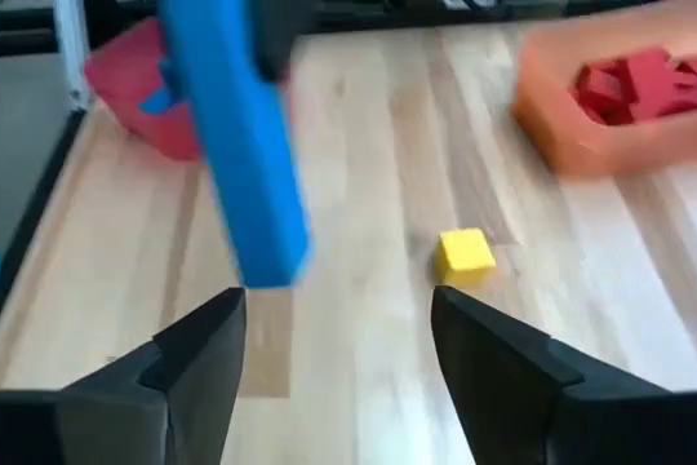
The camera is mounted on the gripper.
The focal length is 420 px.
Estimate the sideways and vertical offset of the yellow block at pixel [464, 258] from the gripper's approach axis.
10.4 cm to the right, then 6.0 cm down
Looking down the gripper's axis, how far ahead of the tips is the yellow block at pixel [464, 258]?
around 16.5 cm
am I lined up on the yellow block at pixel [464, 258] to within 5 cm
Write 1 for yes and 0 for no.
0
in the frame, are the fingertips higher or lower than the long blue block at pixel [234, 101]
lower
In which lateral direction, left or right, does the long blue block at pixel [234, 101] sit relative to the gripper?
left
